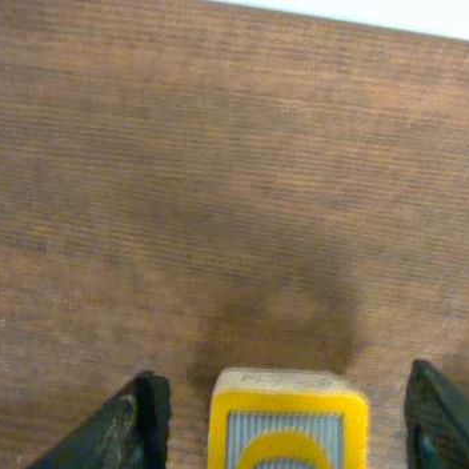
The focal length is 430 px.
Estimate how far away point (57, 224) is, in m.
0.12
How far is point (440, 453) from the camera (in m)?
0.06
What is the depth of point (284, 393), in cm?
8.3
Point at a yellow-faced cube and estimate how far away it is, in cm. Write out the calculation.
Location: (288, 415)
Endpoints: (211, 423), (367, 423)
Span in pixels = 367 - 211 = 156 px
Physical span: about 3.0 cm
Distance from the camera = focal length * physical span / span in pixels = 430 * 3.0 / 156 = 8.3 cm
